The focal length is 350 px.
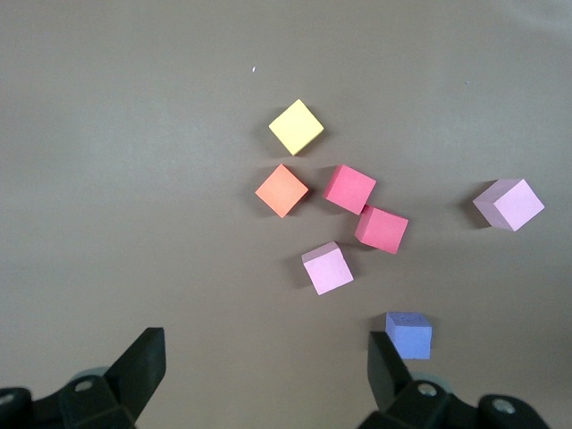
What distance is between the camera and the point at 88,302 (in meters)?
0.632

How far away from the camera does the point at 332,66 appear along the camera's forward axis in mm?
579

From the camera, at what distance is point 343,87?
0.583m

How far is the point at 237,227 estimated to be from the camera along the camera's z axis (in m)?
0.614

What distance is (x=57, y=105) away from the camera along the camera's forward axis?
586mm

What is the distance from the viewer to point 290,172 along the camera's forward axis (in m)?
0.544

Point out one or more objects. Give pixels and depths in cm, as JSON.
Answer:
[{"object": "purple block", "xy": [409, 334], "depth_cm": 57.8}]

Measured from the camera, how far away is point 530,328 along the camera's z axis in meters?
0.637

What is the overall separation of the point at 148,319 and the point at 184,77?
43.6 cm

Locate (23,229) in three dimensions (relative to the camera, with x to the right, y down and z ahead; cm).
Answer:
(-47.4, 2.0, 61.4)

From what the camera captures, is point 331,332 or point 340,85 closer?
point 340,85

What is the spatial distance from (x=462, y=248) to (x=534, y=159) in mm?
195

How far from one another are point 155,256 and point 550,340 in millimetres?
745

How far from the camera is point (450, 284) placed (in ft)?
2.059

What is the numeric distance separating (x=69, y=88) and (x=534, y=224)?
2.768 ft

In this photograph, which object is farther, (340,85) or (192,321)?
(192,321)

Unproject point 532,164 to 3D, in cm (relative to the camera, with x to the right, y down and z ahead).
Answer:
(42.5, -9.5, 60.0)
